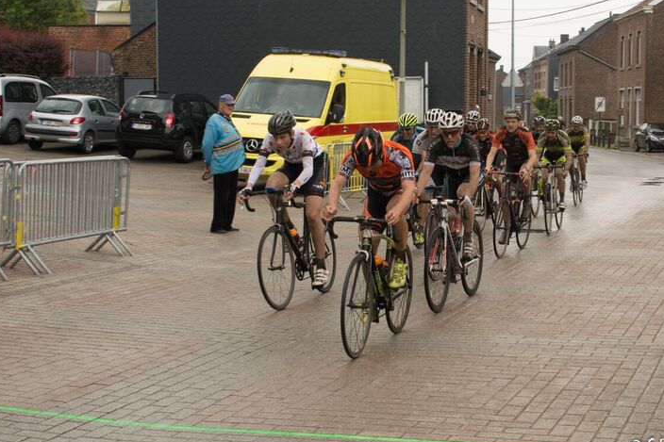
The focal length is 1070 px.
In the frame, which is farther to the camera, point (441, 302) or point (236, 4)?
point (236, 4)

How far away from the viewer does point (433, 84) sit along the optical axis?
35268 mm

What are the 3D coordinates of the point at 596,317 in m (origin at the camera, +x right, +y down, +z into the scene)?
(2.32, 0.84, 9.33)

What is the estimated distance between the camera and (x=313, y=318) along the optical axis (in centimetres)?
943

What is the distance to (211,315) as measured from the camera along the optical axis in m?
9.51

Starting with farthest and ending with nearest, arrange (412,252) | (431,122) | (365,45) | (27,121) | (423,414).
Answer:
(365,45) → (27,121) → (412,252) → (431,122) → (423,414)

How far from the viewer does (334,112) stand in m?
22.1

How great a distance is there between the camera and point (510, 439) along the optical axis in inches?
226

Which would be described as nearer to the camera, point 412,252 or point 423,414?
point 423,414

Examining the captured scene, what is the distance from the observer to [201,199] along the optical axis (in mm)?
20537

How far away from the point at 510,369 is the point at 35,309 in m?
4.50

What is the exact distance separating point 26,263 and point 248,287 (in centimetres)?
246

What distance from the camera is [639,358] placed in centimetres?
764

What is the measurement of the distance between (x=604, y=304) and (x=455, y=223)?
1.62 metres

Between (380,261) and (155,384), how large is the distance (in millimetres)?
1979

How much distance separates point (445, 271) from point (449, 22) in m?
26.3

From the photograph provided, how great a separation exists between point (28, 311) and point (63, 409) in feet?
10.7

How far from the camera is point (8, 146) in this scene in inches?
1189

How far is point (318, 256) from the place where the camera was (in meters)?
10.3

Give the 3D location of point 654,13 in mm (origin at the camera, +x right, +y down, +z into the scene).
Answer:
(21168, -13637, 69955)

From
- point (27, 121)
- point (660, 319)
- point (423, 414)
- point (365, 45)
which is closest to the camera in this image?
point (423, 414)

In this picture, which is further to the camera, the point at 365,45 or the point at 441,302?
the point at 365,45

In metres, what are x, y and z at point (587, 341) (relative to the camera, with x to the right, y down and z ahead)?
(1.98, 0.94, 8.29)
